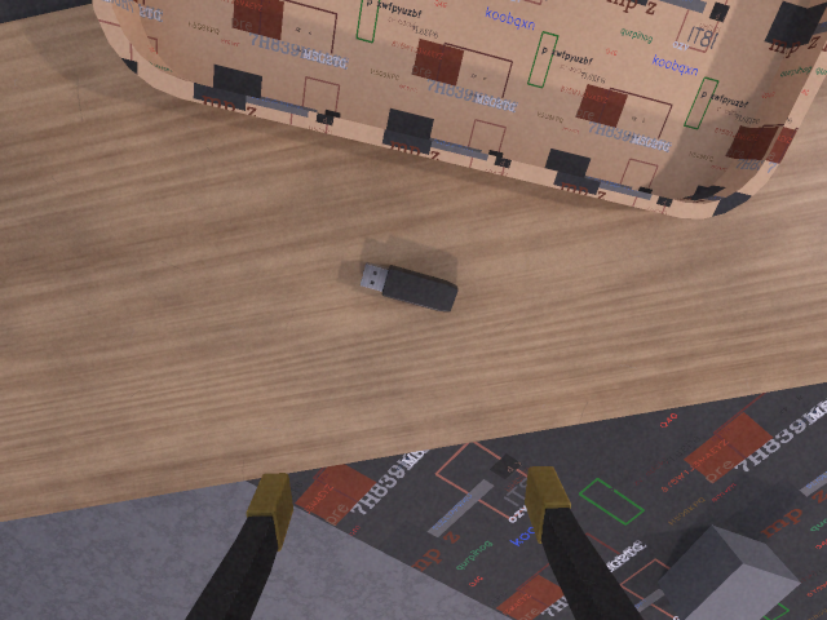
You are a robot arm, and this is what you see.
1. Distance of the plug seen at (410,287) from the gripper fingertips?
108 mm
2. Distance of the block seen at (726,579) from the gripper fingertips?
284 mm
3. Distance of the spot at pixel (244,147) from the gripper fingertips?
163 mm
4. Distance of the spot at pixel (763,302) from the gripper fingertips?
228 mm
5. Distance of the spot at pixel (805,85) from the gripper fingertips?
221 mm
